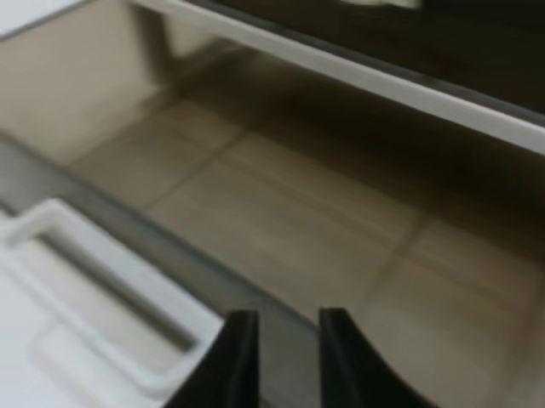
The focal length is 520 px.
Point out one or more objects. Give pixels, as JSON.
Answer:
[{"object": "handle", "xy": [94, 281]}]

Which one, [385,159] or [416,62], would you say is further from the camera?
[385,159]

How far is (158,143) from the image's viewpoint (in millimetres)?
352

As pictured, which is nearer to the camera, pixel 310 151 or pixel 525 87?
pixel 525 87

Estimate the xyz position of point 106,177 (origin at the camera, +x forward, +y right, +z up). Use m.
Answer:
(0.329, -0.106, 0.018)

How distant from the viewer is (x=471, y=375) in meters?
0.24

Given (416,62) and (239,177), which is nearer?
(416,62)

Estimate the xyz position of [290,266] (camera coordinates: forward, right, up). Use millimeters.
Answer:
(283, 9, -34)

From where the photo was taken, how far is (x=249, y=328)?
0.345 feet

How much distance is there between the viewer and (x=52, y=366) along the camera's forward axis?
238 mm

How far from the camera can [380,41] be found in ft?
0.80

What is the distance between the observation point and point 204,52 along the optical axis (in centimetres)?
41.6

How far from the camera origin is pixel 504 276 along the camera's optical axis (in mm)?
279

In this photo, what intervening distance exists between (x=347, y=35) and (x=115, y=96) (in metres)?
0.19

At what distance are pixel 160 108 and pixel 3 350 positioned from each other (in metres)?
0.20

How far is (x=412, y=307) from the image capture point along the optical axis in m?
0.27

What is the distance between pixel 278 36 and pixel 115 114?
163mm

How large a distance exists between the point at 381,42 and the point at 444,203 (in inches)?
4.53
